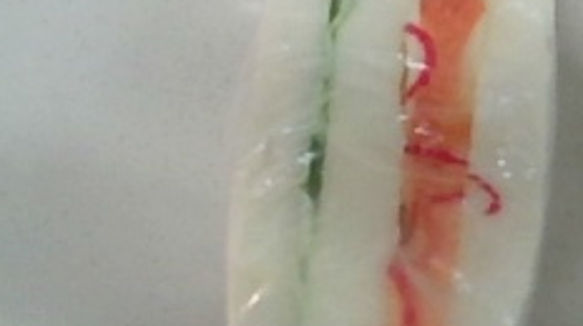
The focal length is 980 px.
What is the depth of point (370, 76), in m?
0.149
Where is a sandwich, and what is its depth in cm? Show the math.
Pixel: (395, 211)
Endpoints: (229, 227), (539, 263)
Apparent size = √((539 - 229)² + (263 - 227)²) = 312 px
True size ≈ 4.6 cm
Depth = focal length · true size / apparent size = 980 · 4.6 / 312 = 14.4 cm
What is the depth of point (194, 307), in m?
0.232
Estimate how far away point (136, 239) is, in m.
0.230
